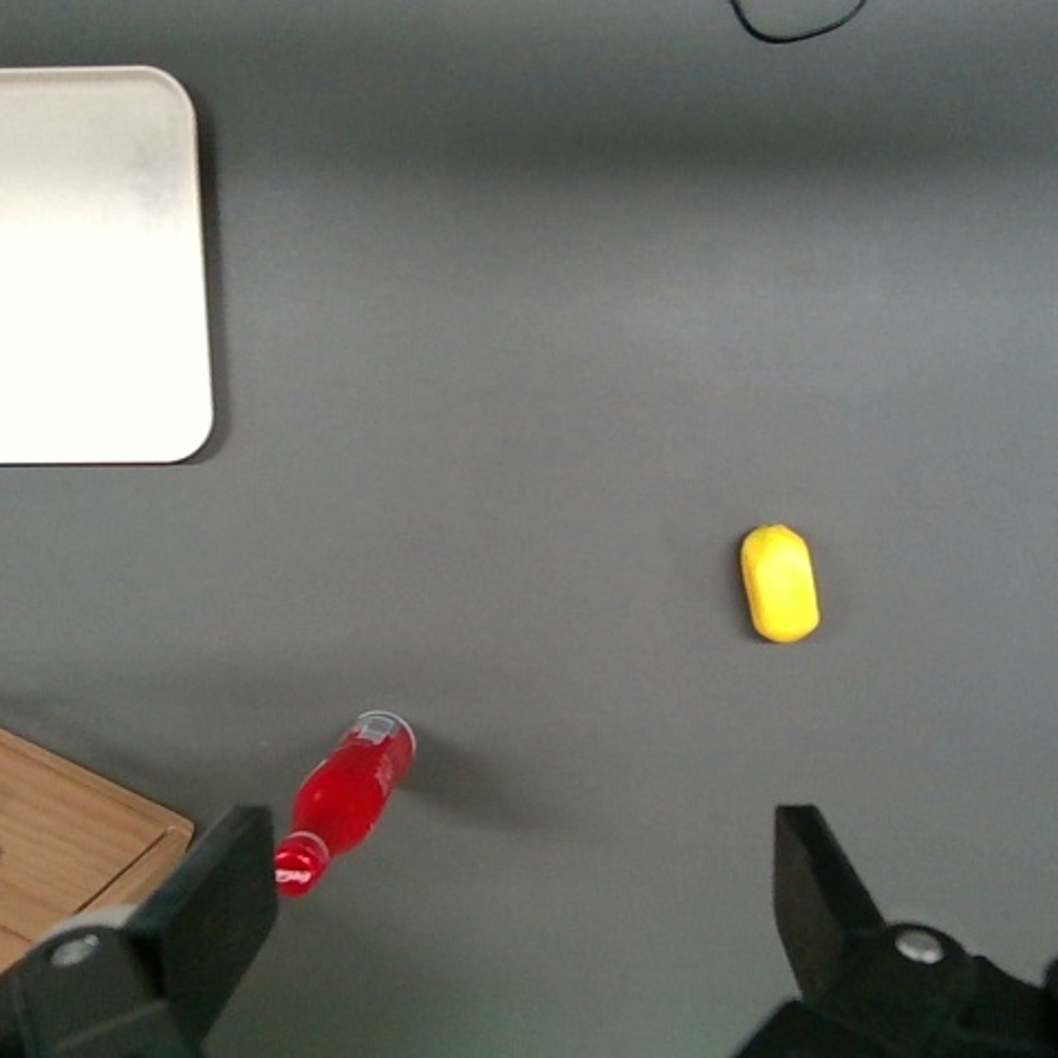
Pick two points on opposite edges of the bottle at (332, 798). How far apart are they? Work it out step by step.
Physical size ≈ 5.3 cm
Edge pixels: (307, 776), (370, 831)
Size in pixels = sqrt((370 - 307)^2 + (831 - 776)^2) = 84 px
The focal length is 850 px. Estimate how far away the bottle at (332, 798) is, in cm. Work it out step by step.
Distance = focal length * physical size / size in pixels = 850 * 5.3 / 84 = 53.6 cm
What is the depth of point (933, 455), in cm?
59.6
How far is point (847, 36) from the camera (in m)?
0.561
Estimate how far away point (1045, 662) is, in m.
0.615
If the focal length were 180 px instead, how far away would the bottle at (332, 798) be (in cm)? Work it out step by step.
Distance = focal length * physical size / size in pixels = 180 * 5.3 / 84 = 11.4 cm
